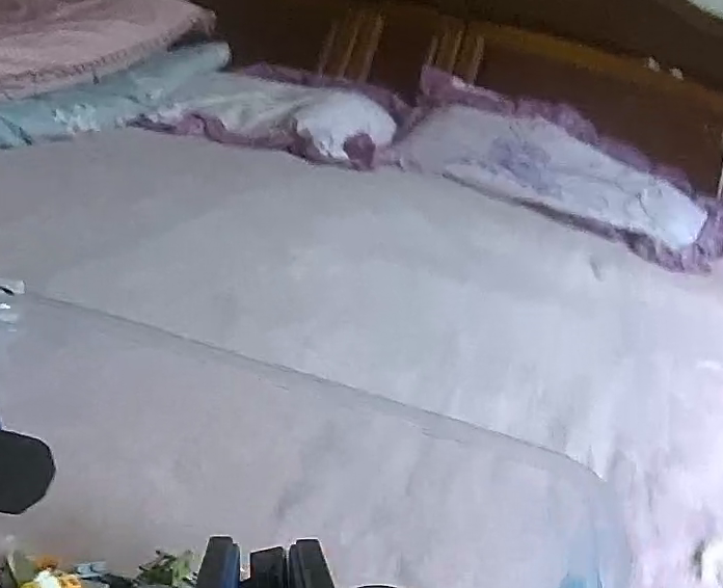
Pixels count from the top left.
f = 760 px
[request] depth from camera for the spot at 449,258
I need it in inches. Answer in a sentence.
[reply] The camera is separated from the spot at 449,258 by 42.6 inches.
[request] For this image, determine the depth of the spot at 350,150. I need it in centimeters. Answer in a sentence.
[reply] The spot at 350,150 appears at a camera distance of 156.4 centimeters.
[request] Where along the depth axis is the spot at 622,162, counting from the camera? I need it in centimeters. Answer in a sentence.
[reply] The range from the camera to the spot at 622,162 is 170.0 centimeters.
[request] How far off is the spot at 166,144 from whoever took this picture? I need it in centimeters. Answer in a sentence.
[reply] The camera is separated from the spot at 166,144 by 143.5 centimeters.
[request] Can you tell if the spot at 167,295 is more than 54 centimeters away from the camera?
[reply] yes
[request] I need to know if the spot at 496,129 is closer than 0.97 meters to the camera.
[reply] no
